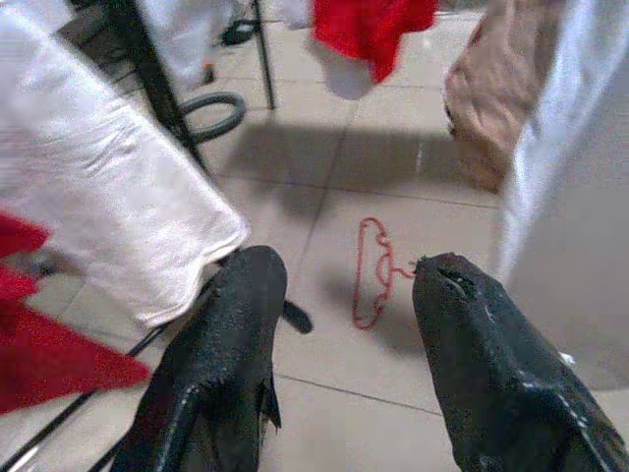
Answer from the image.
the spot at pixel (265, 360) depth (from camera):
8 centimetres.
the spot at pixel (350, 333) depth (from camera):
88 centimetres.
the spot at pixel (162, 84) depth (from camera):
61 centimetres.
